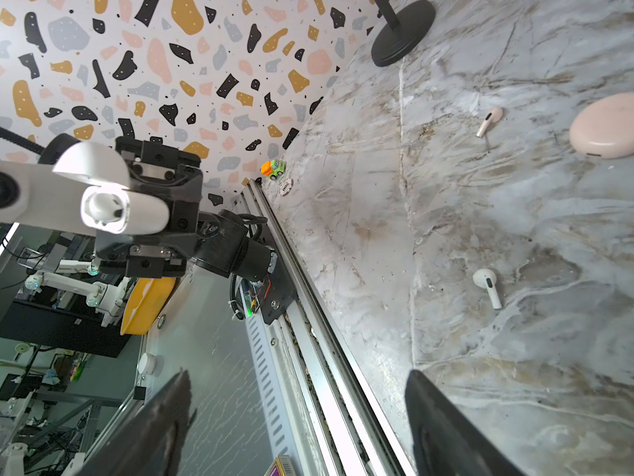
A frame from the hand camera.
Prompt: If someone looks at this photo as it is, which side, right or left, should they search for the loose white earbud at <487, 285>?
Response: right

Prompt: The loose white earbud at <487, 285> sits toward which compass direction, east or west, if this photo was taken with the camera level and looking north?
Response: east

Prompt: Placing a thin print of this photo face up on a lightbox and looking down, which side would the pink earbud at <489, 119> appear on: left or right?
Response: right

